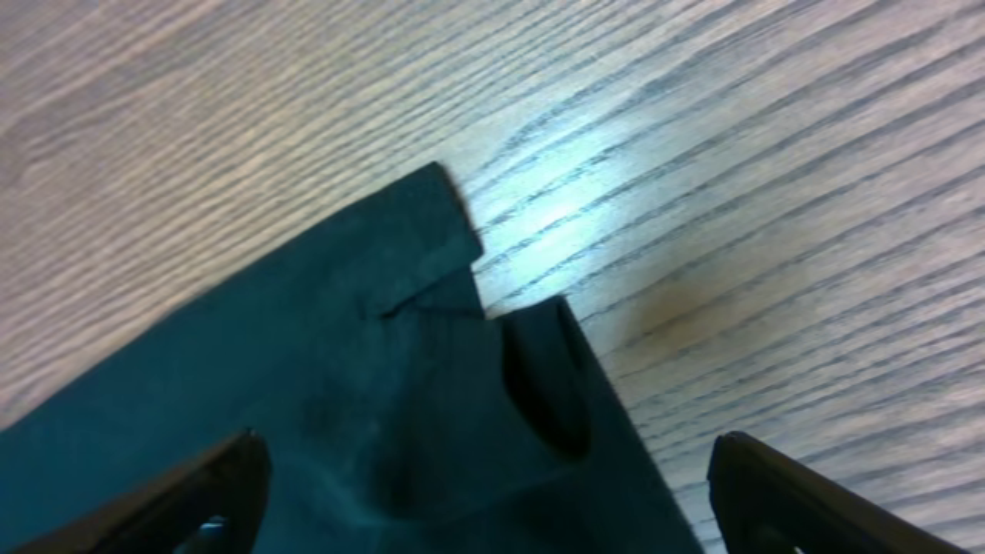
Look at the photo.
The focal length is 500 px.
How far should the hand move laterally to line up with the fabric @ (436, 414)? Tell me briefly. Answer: Roughly 1.8 cm left for the fabric.
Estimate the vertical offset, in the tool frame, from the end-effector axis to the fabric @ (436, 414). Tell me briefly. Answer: Move the gripper 4.1 cm down.
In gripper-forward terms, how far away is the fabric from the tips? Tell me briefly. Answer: Something like 6.1 cm.
